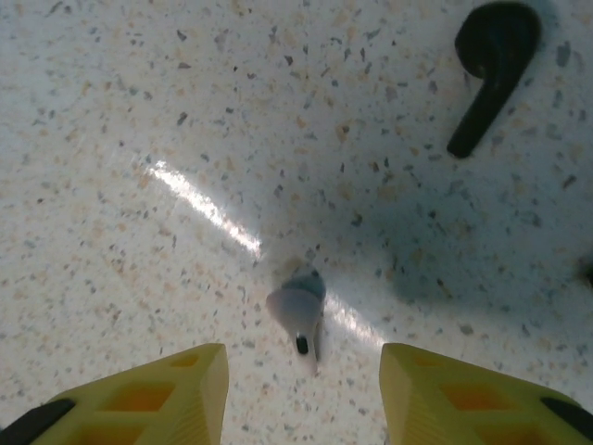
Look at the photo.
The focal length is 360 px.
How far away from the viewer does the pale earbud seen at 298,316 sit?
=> The pale earbud seen at 298,316 lies at roughly 0.105 m from the camera.
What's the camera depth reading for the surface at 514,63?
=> The surface at 514,63 appears at a camera distance of 0.074 m.
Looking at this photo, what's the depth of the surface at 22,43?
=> Seen from the camera, the surface at 22,43 lies at a depth of 0.110 m.
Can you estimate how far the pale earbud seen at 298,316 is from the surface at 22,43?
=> As the crow flies, the surface at 22,43 to the pale earbud seen at 298,316 is 0.118 m.
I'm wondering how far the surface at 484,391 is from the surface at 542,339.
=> The distance from the surface at 542,339 to the surface at 484,391 is 0.047 m.
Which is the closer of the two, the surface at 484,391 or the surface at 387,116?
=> Out of the surface at 484,391 and the surface at 387,116, closest to the camera is the surface at 484,391.
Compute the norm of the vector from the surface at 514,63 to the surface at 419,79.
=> The vector from the surface at 514,63 to the surface at 419,79 has a length of 0.021 m.
